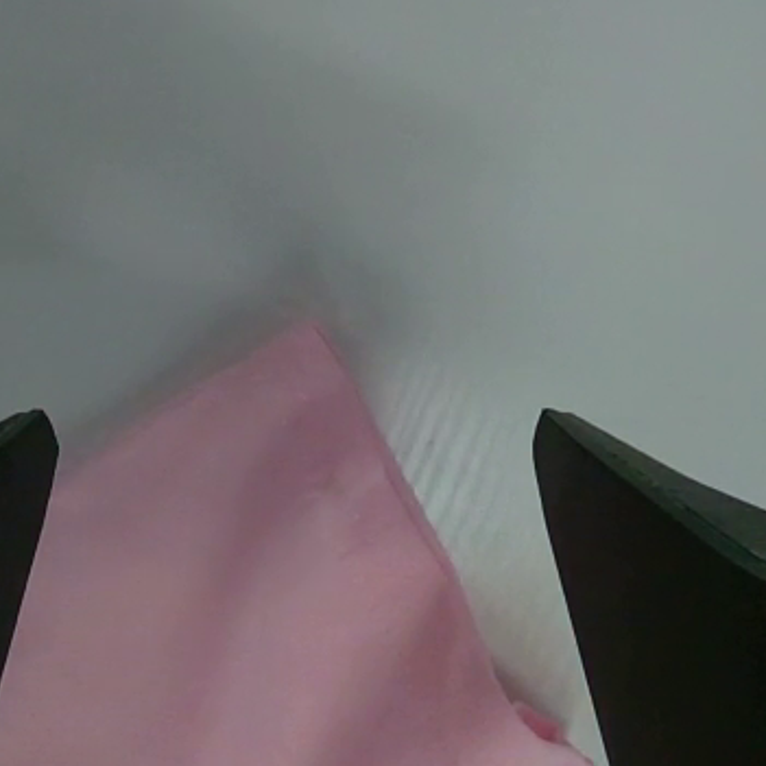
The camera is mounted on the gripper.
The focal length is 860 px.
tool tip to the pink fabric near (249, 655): 7 centimetres
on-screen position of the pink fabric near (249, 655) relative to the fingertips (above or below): below
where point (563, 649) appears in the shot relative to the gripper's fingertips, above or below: below
